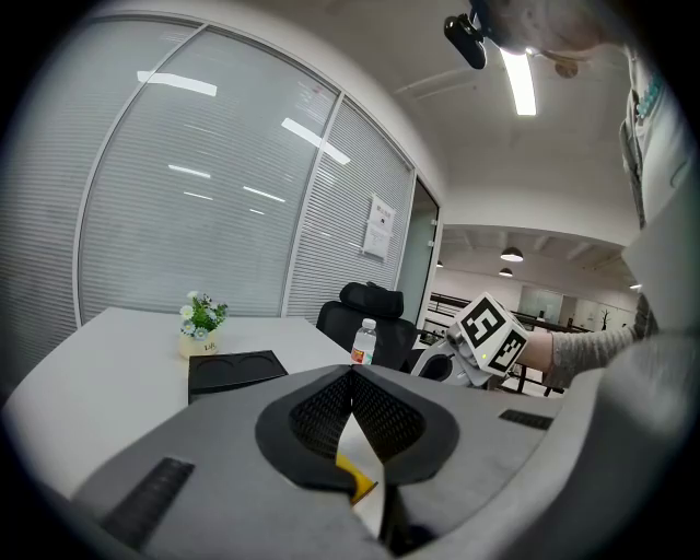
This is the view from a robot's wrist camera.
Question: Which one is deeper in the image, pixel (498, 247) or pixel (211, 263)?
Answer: Pixel (498, 247).

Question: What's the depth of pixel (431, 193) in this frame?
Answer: 1.99 metres.

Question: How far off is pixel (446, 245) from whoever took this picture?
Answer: 4.87 metres.

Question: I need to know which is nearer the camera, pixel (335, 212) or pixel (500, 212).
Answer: Pixel (335, 212).

